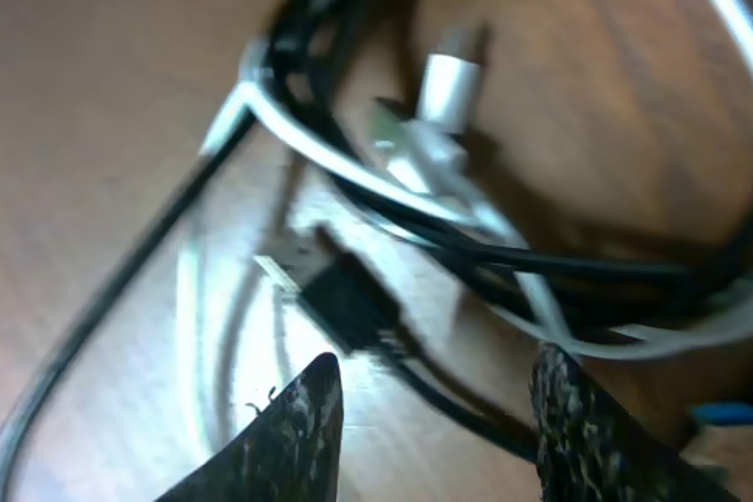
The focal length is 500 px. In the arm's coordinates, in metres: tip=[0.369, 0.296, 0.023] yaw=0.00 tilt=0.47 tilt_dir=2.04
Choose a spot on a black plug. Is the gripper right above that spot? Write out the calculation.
Black plug: at (347, 301)
Where the gripper would land: (453, 361)
Error right in the image ≈ -0.024 m
Error up in the image ≈ 0.015 m
Image right, in the arm's axes = (cos(yaw), sin(yaw)) = (cos(0.00), sin(0.00)) = (1.000, 0.000)
Image up, in the arm's axes = (-sin(yaw), cos(yaw)) = (0.000, 1.000)
Move = error right * image right + error up * image up = -0.024 * (1.000, 0.000) + 0.015 * (0.000, 1.000) = (-0.024, 0.015) m
New position = tip + move = (0.369, 0.296) + (-0.024, 0.015) = (0.345, 0.311) m
Distance to move = sqrt((-0.024)^2 + 0.015^2) = 0.028 m
Lined up (within 0.02 m)? 0.028 >= 0.02, so no
